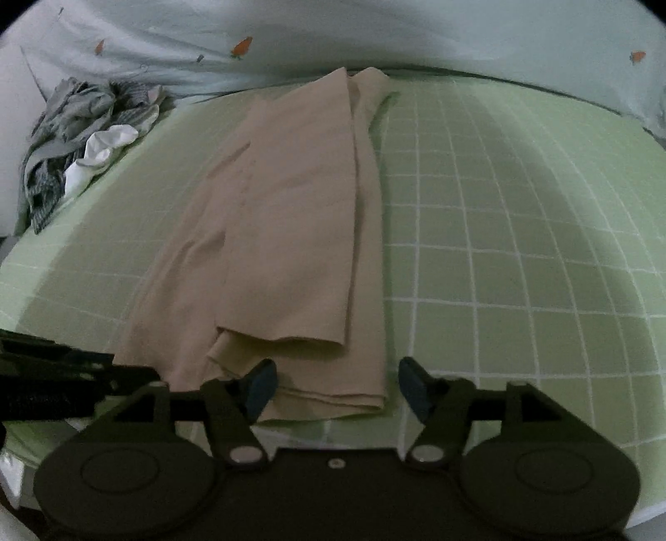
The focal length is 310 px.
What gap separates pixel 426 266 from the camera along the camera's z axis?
0.197 m

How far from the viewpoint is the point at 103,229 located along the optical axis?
0.306 m

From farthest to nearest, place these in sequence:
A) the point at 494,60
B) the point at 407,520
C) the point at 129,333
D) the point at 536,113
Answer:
the point at 494,60 → the point at 536,113 → the point at 129,333 → the point at 407,520

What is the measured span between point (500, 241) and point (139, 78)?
2.966ft

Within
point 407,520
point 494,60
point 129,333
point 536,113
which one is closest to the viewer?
point 407,520

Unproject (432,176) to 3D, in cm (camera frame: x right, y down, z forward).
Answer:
(8.3, -10.2, 26.1)

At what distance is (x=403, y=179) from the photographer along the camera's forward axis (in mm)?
261

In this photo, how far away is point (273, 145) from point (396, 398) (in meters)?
0.275

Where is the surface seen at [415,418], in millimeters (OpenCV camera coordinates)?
(36, 64, 140)

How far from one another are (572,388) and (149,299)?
0.285 meters

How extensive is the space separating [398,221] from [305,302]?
10.2 centimetres

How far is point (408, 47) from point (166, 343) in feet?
1.979

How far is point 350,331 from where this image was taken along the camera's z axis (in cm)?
16.5

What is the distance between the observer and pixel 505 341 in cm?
15.6

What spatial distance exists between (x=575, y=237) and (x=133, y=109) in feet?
2.685

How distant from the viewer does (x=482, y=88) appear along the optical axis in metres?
0.436

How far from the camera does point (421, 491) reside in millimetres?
44

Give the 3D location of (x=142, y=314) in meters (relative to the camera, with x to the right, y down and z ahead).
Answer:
(-0.144, 0.020, 0.190)

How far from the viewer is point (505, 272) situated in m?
0.186

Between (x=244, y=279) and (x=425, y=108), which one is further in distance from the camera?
(x=425, y=108)

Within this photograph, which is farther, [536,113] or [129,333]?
[536,113]

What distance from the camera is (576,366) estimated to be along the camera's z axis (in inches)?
5.39

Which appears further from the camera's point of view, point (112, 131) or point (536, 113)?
point (112, 131)
